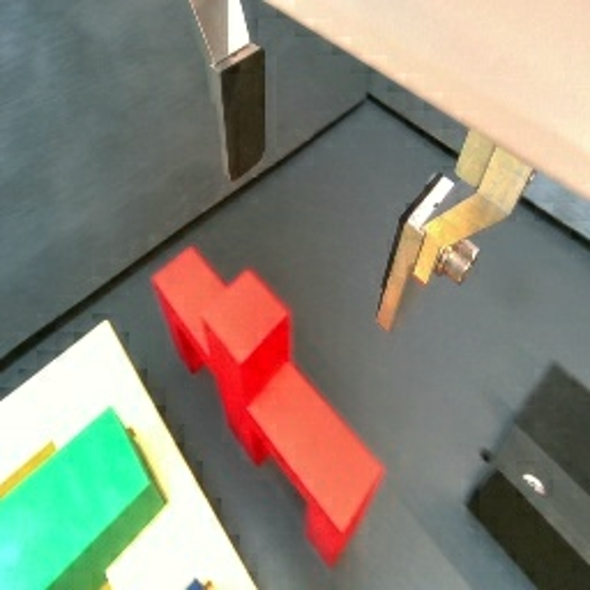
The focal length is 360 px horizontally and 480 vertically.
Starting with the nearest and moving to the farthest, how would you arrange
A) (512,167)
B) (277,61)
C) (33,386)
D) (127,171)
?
(512,167)
(33,386)
(127,171)
(277,61)

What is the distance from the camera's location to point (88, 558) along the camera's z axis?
146 mm

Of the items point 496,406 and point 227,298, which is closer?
point 227,298

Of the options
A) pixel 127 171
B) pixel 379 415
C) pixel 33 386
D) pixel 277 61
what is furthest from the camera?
pixel 277 61

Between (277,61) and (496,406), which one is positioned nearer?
(496,406)

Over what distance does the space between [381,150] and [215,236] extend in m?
0.20

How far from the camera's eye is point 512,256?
32.2cm

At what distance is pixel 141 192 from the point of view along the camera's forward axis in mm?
307

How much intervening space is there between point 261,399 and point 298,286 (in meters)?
0.13

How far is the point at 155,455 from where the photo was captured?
184mm

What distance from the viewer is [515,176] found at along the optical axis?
0.291 feet

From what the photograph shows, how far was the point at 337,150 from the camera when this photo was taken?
1.302ft

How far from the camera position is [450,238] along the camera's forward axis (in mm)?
103

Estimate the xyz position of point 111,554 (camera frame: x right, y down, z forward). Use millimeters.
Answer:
(-77, 84, 156)

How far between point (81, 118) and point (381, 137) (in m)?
0.30

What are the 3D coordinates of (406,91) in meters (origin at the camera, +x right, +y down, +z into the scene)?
(0.140, -0.183, 0.423)

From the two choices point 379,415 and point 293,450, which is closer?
point 293,450

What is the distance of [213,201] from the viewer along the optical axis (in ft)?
1.12

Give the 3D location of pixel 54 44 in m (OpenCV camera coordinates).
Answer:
(-0.179, -0.145, 0.273)

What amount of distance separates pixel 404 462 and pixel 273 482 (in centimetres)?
8.6

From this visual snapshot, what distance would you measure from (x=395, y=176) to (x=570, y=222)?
0.16 metres

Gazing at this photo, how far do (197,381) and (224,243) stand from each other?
0.11 m

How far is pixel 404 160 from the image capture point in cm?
38.9
